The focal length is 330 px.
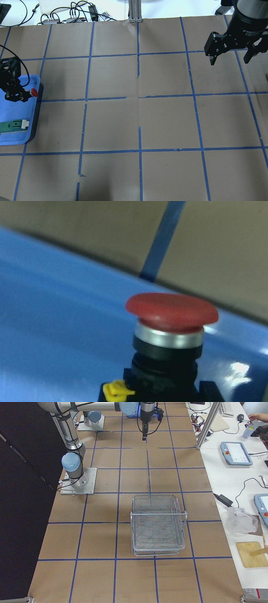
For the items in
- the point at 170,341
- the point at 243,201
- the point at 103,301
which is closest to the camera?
the point at 170,341

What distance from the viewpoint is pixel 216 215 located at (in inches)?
7.93

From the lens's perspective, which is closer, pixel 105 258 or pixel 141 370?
pixel 141 370

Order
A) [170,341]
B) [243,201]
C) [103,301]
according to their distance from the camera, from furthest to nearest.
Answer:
[243,201] > [103,301] > [170,341]

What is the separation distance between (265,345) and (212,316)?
0.068 m

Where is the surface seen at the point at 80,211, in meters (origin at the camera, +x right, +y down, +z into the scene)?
(-0.031, -0.053, 0.191)

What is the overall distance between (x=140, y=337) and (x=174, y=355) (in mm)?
16

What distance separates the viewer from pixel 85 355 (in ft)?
0.652

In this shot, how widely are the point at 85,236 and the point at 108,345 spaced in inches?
2.63

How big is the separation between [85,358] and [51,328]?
0.027 meters

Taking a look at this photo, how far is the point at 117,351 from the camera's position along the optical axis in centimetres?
20.0

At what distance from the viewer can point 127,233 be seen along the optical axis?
0.196 metres

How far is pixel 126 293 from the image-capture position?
0.568 feet

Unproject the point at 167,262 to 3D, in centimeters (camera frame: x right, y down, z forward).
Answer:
(2.0, -2.4, 20.1)

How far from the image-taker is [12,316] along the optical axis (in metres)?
0.191

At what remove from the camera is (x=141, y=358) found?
0.140 meters

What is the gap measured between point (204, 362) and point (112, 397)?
0.089m

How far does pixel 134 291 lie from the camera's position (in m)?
0.173

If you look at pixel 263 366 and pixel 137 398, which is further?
pixel 263 366

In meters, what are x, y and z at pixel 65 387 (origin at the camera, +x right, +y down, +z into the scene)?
(-0.041, 0.051, 0.200)

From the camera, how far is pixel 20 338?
19.3cm

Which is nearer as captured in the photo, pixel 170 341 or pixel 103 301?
pixel 170 341

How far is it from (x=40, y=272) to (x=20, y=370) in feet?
0.214
